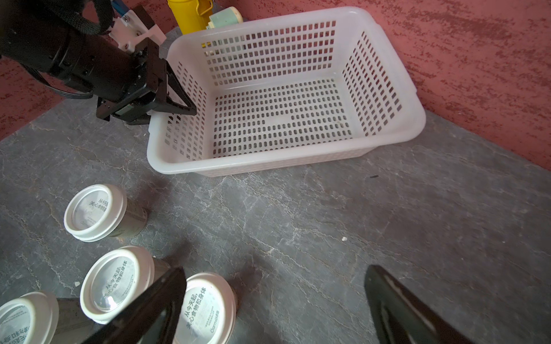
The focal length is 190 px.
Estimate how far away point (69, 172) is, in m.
0.37
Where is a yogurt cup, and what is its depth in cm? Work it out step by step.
Pixel: (102, 214)
Opposite edges: (101, 184), (107, 236)
Size in the image = √((107 - 101)² + (236 - 184)²) = 52 px
True size ≈ 6.6 cm
Depth = focal length × true size / size in the image = 190 × 6.6 / 52 = 24.1 cm
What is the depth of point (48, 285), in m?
0.29
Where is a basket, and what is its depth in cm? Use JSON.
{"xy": [299, 86], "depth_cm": 40.2}
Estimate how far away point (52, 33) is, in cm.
16.3
